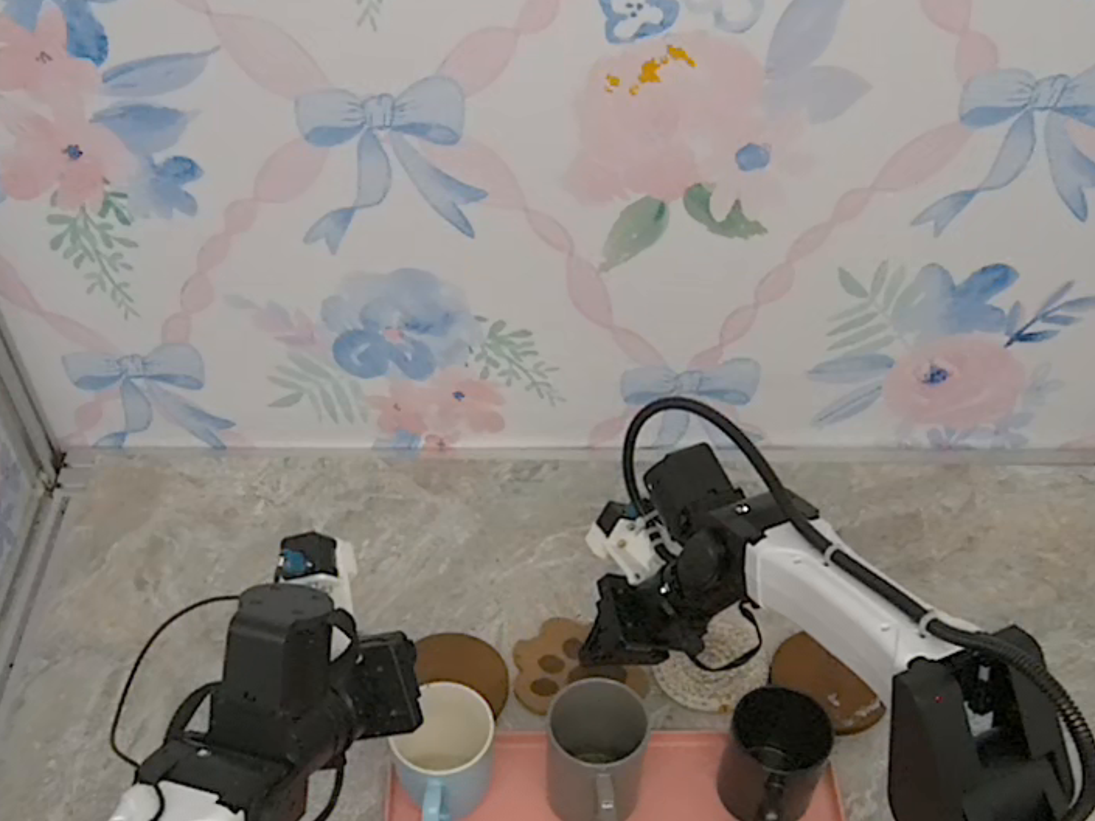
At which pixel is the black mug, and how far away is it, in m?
(774, 761), 0.970 m
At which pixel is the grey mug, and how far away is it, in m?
(597, 734), 0.918 m
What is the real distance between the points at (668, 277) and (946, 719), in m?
0.58
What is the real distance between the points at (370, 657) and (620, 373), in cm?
52.9
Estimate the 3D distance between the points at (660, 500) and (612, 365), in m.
0.29
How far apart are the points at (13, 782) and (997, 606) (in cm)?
90.9
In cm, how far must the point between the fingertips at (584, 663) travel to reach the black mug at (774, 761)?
19.4
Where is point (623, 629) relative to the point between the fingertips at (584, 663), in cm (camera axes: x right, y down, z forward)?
2.8, -3.6, -9.9
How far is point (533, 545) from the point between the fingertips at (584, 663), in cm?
15.4
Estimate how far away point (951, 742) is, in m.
0.67
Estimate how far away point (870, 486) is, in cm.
120.8
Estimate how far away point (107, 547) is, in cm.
115.6
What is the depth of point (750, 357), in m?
1.18
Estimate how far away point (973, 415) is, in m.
1.23
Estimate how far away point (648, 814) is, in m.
0.97
